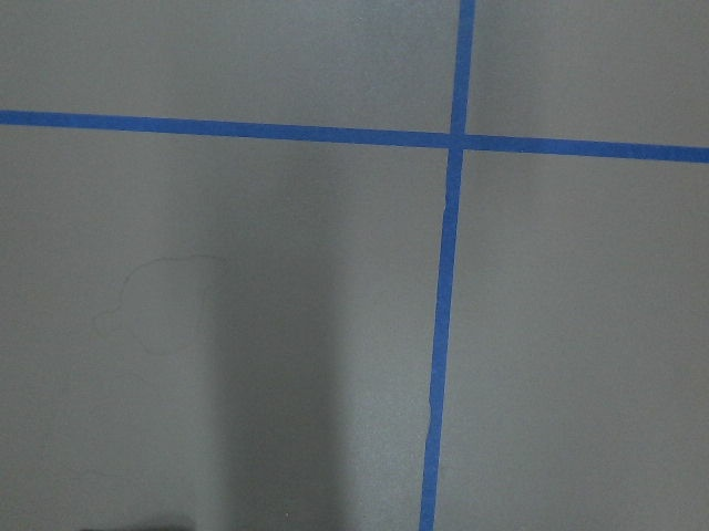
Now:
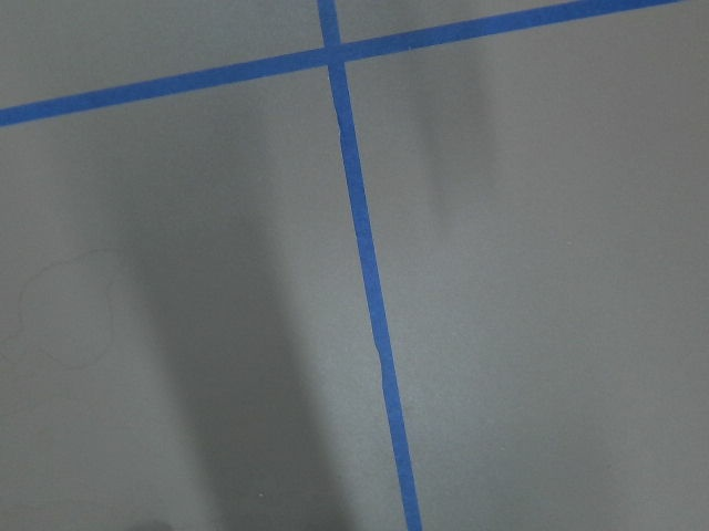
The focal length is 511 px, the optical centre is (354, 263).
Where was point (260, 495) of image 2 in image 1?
[287, 515]
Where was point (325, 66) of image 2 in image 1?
[446, 149]
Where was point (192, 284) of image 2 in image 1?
[280, 306]
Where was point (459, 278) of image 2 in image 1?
[519, 358]
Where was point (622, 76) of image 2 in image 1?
[702, 217]
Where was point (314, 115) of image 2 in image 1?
[426, 187]
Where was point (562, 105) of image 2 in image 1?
[644, 229]
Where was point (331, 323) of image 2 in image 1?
[394, 371]
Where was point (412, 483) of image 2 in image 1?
out of view
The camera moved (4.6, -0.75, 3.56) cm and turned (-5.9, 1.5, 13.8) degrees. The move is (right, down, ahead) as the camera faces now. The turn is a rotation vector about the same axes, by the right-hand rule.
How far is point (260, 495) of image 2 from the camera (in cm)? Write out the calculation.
Same point in image 1: (287, 515)
Lens distortion: small
Without the rotation = (287, 515) rotated by (5.9, -1.5, -13.8) degrees = (330, 463)
Parallax in x = 330 - 260 = 70 px
Pixels from centre = 330 - 354 = -24 px
Depth = (focal length * move right - pixels from centre * move ahead) / parallax = (511 * 4.6 - (-24) * 3.56) / 70 = (2350.6 - (-85.44)) / 70 = 2436.04 / 70 = 34.8 cm
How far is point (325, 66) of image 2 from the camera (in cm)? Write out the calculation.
Same point in image 1: (446, 149)
Lens distortion: small
Without the rotation = (446, 149) rotated by (5.9, -1.5, -13.8) degrees = (398, 75)
Parallax in x = 398 - 325 = 73 px
Pixels from centre = 398 - 354 = 44 px
Depth = (focal length * move right - pixels from centre * move ahead) / parallax = (511 * 4.6 - 44 * 3.56) / 73 = (2350.6 - 156.64) / 73 = 2193.96 / 73 = 30.1 cm
